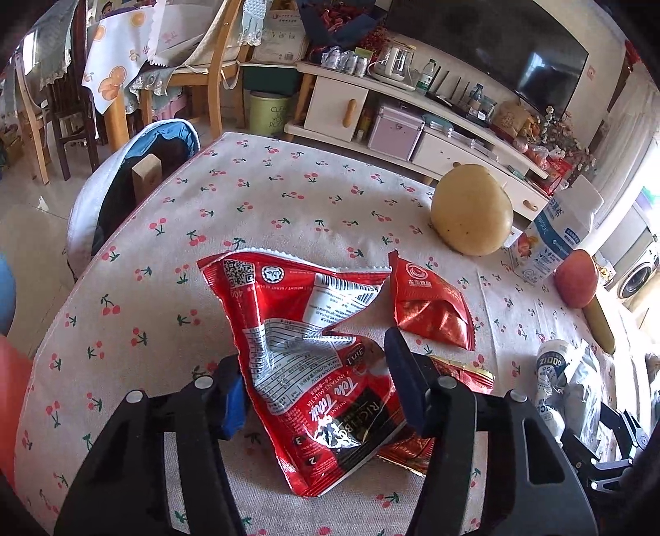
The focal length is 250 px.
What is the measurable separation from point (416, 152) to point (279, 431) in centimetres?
126.9

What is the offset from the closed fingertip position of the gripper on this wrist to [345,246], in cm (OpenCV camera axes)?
(1.4, -5.1, 5.3)

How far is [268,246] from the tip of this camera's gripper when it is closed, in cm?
7.2

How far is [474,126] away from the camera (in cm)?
93.6

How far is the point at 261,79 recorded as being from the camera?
976mm

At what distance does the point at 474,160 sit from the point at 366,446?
4.445 feet

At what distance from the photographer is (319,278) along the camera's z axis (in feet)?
0.321

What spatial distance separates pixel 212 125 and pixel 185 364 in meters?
1.167

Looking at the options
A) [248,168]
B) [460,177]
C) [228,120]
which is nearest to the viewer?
[460,177]

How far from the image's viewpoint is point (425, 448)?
0.295ft

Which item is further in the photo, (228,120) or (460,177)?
(228,120)

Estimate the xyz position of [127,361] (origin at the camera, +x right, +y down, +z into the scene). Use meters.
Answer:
(-0.104, 0.048, 0.096)

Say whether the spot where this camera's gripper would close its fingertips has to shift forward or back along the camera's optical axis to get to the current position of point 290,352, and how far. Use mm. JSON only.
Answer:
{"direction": "back", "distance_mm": 29}

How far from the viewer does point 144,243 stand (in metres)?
0.143

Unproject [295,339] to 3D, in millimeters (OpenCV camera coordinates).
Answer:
(-13, 30, 103)

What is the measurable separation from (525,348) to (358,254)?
17.1 centimetres

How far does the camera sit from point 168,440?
3.19 inches

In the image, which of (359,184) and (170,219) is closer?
(170,219)

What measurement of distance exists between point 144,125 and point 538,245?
1.486 metres

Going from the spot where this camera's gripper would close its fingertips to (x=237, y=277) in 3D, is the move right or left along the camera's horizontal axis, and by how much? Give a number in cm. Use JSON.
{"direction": "left", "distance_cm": 3.1}

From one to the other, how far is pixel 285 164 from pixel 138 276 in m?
0.176

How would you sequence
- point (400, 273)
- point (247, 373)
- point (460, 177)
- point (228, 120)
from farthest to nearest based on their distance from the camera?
point (228, 120) → point (460, 177) → point (400, 273) → point (247, 373)

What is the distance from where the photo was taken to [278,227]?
179mm

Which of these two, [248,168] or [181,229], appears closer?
[181,229]

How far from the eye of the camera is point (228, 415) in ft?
0.213

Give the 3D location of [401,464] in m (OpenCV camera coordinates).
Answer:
(0.035, 0.091, 0.088)

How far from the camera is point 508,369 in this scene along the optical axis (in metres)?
0.145
